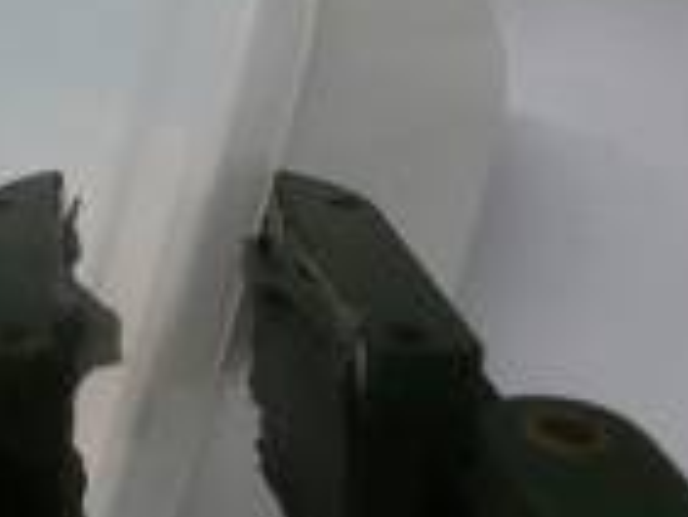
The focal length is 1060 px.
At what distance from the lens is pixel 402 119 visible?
133mm

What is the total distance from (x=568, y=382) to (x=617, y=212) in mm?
27

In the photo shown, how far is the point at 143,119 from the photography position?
0.099m

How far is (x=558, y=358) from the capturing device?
0.547 ft

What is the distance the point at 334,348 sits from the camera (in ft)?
0.261

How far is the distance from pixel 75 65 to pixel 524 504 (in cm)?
6.8

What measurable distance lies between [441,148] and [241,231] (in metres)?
0.058

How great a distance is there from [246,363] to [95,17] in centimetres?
4.0

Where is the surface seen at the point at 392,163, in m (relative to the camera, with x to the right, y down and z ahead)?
(0.005, -0.012, 0.134)

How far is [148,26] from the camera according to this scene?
0.330 ft

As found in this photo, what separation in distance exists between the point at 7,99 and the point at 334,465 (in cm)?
6.7

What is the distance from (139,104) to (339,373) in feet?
0.122

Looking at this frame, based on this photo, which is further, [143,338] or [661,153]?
[661,153]

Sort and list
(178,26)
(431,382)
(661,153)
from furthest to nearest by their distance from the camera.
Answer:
(661,153) → (178,26) → (431,382)

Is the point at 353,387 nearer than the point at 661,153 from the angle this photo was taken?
Yes

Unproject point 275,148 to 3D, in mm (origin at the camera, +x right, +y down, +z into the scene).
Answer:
(-6, -10, 98)

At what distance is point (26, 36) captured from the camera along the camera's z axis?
120mm

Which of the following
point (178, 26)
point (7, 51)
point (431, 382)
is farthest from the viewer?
point (7, 51)

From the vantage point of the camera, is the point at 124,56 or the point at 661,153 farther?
the point at 661,153

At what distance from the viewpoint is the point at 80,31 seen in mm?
111

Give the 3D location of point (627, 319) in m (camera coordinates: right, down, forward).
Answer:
(0.038, 0.008, 0.165)

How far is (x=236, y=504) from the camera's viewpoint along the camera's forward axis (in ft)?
0.359

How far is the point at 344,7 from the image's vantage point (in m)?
0.113
